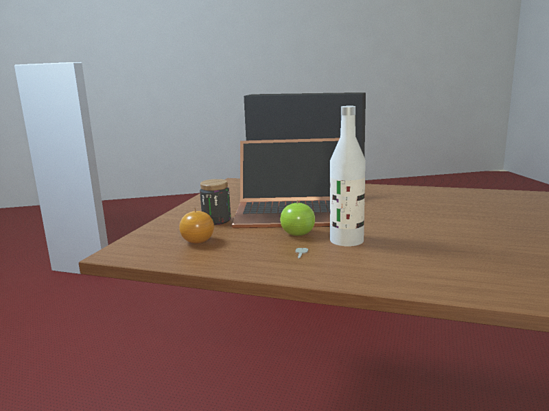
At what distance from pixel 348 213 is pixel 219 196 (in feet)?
1.133

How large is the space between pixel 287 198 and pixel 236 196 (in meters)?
0.189

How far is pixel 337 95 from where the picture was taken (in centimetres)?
256.0

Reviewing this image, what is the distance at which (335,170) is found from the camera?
1.007 metres

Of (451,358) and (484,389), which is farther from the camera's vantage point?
(451,358)

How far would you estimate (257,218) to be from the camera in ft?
3.977

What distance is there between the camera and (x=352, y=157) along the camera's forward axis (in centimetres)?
99.1

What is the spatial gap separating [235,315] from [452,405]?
1.087 m

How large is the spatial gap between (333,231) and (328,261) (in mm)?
104

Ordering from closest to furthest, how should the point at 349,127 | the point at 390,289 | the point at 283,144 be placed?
the point at 390,289, the point at 349,127, the point at 283,144

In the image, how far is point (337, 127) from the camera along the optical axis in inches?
102.66

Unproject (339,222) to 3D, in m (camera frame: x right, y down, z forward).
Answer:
(0.142, 0.037, 1.033)

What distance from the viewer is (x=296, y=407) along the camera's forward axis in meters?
1.717

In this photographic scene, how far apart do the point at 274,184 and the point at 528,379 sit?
1307 mm

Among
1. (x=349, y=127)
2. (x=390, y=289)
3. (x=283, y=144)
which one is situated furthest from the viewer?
(x=283, y=144)

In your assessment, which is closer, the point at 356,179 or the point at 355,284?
the point at 355,284

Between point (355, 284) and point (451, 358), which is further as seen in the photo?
point (451, 358)

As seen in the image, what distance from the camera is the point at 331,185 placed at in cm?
103.3

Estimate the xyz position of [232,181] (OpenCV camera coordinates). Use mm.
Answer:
(-149, -84, 1665)

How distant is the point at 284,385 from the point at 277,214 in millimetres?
903

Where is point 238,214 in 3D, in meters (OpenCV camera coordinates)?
(-0.096, 0.023, 1.257)

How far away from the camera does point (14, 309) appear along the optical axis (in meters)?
2.508

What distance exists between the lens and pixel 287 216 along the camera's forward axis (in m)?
1.082
